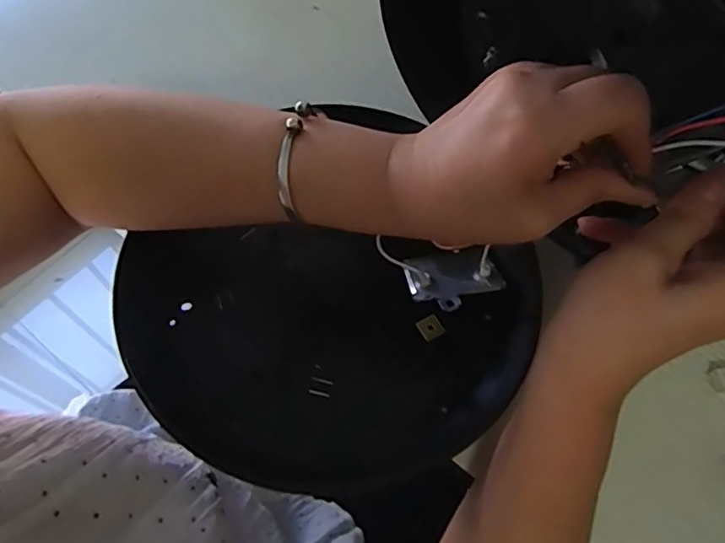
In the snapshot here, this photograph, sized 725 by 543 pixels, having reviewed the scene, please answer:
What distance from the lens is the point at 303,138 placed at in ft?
0.853

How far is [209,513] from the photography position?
292 mm

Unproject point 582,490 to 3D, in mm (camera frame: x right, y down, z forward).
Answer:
(104, 103, 258)

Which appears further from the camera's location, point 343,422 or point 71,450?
point 343,422

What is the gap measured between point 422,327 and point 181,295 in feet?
0.517

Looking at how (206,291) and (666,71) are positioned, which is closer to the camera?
(666,71)

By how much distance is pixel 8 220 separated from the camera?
0.837ft

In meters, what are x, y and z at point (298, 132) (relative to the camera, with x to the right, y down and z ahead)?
(-0.031, -0.066, 0.262)

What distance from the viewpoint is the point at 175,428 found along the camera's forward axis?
0.297 meters

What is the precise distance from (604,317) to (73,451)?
0.251m

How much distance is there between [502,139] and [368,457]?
7.53 inches

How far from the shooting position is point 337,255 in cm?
38.9

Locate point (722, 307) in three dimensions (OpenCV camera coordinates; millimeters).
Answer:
(141, 14, 215)

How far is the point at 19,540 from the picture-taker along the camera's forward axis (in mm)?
220

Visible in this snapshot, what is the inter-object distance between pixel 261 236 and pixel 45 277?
1.034 m

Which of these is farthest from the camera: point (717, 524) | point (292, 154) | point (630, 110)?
point (717, 524)

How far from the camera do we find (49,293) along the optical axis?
1.337 m

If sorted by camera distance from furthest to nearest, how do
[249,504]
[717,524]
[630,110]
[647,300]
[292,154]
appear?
[249,504]
[717,524]
[292,154]
[647,300]
[630,110]

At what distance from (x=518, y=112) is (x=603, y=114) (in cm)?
3.0

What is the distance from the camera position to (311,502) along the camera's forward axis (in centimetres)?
53.5

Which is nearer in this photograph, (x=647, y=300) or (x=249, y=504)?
(x=647, y=300)

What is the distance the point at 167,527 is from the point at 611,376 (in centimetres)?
22.4

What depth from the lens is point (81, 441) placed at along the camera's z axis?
272 mm
